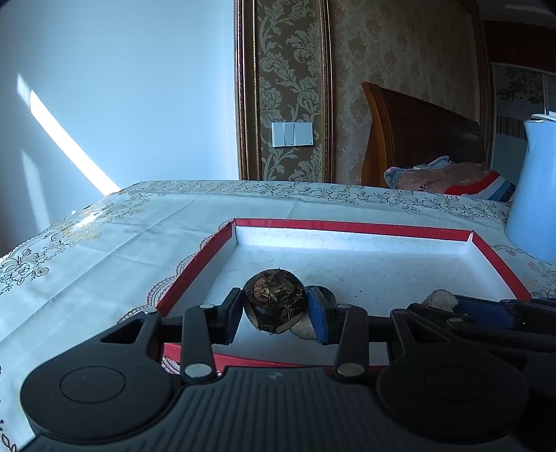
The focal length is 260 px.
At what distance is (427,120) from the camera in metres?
1.25

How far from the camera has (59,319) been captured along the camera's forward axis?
0.18 metres

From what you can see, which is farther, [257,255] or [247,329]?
[257,255]

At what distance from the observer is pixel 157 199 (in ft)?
1.71

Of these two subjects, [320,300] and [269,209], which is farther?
[269,209]

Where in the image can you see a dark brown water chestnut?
[274, 300]

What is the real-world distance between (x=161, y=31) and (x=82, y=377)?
37.64 inches

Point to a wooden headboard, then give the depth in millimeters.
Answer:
[417,138], 1191 millimeters

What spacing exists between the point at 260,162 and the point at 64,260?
0.72 meters

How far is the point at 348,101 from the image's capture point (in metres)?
1.04

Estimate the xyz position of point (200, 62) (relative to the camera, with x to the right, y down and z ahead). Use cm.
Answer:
(-24.6, -56.2, 70.6)

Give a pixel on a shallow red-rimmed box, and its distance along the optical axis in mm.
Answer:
(347, 226), 298 mm

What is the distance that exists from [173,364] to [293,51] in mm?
996

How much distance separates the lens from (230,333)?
106 millimetres

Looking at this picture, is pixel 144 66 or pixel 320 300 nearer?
pixel 320 300

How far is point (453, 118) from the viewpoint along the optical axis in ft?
4.81

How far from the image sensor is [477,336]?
8.2cm

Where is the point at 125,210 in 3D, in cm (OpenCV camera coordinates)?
(-30.4, -4.2, 47.0)

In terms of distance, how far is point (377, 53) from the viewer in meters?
1.03

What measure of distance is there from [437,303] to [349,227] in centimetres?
17.1

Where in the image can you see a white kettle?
[535,194]
